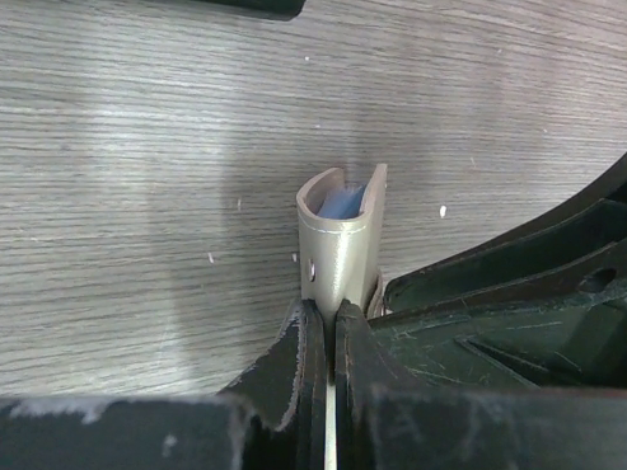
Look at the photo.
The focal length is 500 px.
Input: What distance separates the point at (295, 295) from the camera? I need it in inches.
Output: 8 inches
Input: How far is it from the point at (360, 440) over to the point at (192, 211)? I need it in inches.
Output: 6 inches
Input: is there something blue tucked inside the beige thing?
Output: yes, there is
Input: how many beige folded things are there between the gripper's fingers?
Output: just one
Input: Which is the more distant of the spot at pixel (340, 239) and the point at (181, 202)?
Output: The point at (181, 202)
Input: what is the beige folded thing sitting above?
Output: it's above a greyish surface with a wood grain look.
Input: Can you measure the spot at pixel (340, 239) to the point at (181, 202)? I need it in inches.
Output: 3 inches
